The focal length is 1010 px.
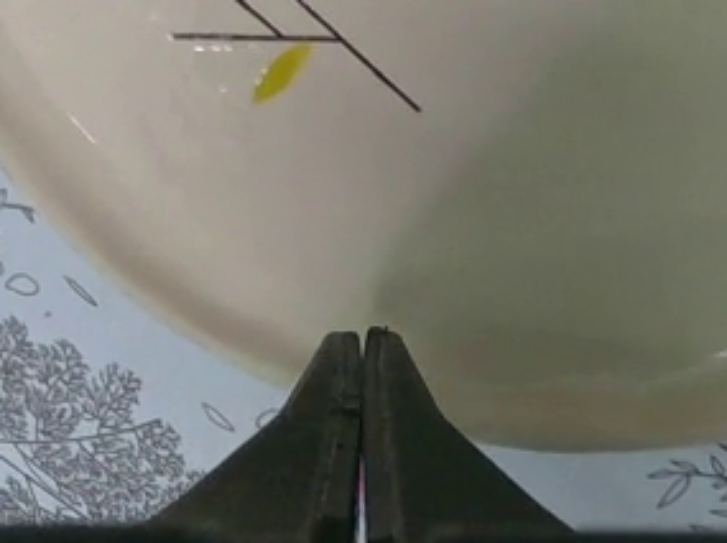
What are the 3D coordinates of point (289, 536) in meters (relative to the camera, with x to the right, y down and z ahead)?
(-0.006, 0.020, 0.077)

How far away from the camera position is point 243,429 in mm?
195

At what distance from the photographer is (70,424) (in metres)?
0.215

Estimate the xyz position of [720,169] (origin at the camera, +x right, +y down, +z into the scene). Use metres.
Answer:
(0.048, -0.014, 0.135)

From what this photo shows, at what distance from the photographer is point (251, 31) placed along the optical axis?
154mm

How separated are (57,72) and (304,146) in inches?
1.88

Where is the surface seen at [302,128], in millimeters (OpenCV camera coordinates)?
(-10, -23, 158)

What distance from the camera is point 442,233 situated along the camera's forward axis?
0.155m

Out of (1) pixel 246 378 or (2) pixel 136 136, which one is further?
(1) pixel 246 378

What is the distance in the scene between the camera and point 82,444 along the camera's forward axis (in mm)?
216

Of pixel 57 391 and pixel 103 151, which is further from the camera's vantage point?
pixel 57 391

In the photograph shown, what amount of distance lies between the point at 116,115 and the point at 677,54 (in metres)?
0.092

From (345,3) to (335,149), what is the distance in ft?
0.074

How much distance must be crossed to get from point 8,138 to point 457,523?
0.127 meters

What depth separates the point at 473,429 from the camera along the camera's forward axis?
0.160 metres

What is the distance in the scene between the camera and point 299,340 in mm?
170

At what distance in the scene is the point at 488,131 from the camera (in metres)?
0.146

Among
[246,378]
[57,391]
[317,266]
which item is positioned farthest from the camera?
[57,391]

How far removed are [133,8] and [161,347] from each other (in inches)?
2.65

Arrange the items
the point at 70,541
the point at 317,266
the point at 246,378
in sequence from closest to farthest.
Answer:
1. the point at 70,541
2. the point at 317,266
3. the point at 246,378

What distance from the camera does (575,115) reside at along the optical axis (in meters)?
0.140

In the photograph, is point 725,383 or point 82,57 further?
point 82,57

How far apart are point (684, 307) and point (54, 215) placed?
0.352ft
